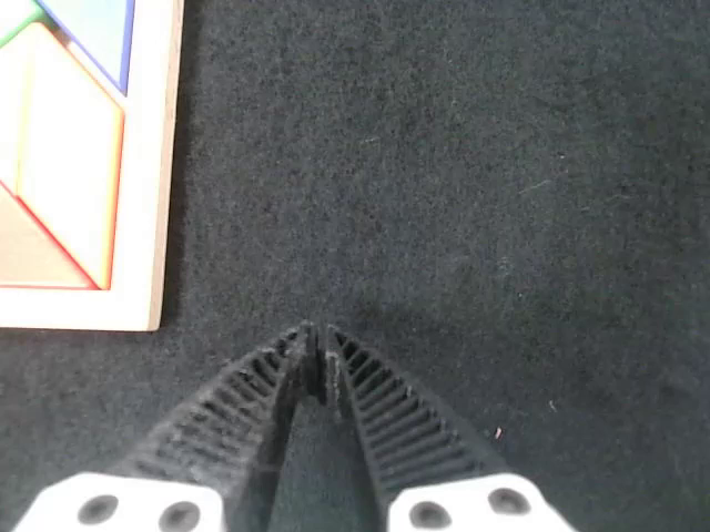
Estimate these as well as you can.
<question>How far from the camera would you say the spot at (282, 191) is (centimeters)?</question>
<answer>14.0cm or so.</answer>
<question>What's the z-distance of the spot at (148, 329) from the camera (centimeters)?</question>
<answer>13.0cm, roughly.</answer>
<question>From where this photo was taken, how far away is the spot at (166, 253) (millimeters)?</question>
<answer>Looks like 139mm.</answer>
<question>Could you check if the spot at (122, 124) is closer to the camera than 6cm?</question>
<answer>No.</answer>
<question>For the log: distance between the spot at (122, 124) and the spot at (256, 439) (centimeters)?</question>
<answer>It comes to 9.4cm.</answer>
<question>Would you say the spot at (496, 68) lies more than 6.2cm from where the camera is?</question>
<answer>Yes.</answer>
